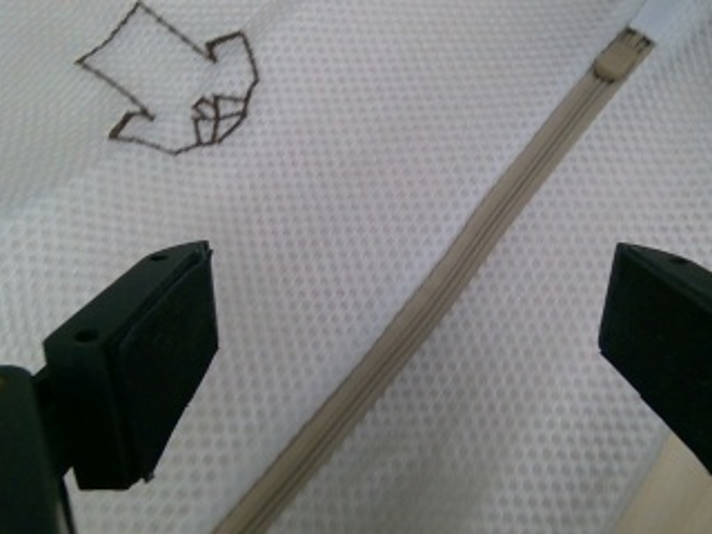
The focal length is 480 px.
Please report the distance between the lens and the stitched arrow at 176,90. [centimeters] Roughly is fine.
~18 cm.
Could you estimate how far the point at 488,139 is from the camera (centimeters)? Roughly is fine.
~17 cm.
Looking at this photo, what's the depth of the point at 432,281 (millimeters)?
~158 mm.
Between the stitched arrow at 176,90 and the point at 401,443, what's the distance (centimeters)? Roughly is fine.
~15 cm.
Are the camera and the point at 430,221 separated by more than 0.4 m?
No.
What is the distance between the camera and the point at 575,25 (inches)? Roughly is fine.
~7 in.
